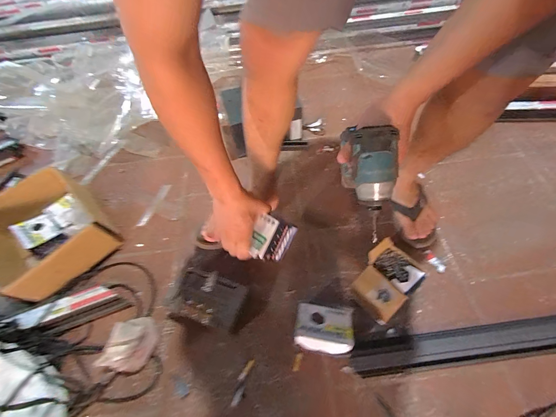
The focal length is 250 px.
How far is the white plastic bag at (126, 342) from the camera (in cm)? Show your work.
Opposite edges: (146, 316), (116, 372)
Real size ≈ 15.4 cm
Size in the image = √((146 − 116)² + (372 − 316)²) = 64 px
Depth = focal length × real size ÷ size in the image = 250 × 15.4 ÷ 64 = 60.2 cm
